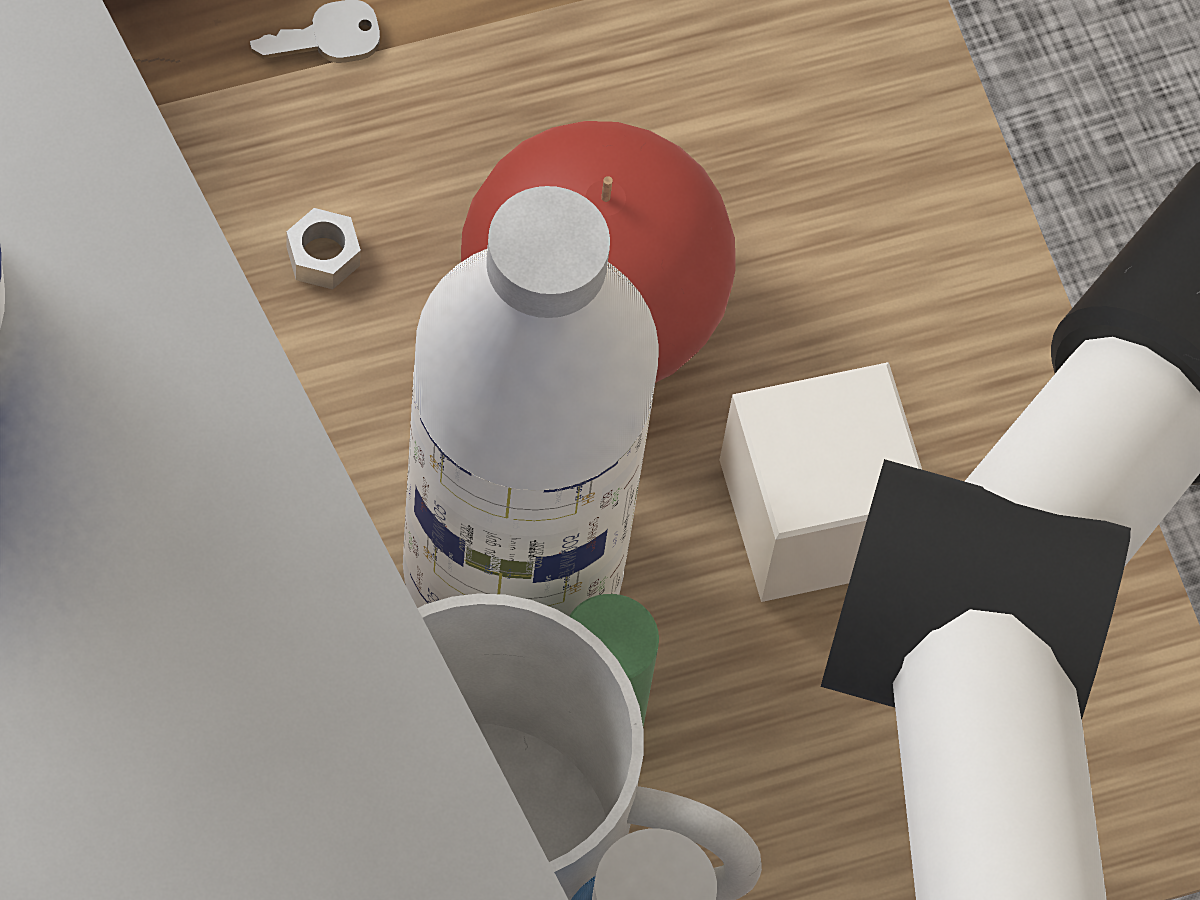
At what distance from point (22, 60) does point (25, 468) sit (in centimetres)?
9.6

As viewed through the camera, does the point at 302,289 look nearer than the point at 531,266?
No

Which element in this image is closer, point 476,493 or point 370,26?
point 476,493

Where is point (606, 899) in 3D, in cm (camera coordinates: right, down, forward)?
(0.2, 11.0, 116.2)

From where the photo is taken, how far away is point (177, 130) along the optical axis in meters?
1.40

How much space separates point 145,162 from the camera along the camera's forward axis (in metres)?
1.00

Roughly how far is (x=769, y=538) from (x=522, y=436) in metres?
0.13

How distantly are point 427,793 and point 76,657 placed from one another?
2.99 inches

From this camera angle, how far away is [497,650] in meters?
1.28

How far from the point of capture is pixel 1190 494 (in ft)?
7.87

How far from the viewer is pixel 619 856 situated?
1167 mm

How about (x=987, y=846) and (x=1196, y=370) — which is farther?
(x=1196, y=370)

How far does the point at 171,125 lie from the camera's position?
1403 millimetres

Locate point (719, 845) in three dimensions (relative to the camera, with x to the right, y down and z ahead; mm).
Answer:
(31, 103, 1242)

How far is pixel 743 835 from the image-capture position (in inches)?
49.05

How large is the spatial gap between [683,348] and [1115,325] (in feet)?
0.93

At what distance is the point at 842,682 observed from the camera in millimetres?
1037

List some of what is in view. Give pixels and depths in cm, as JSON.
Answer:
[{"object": "bottle", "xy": [529, 413], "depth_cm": 120.3}, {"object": "key", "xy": [327, 34], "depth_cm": 141.5}]
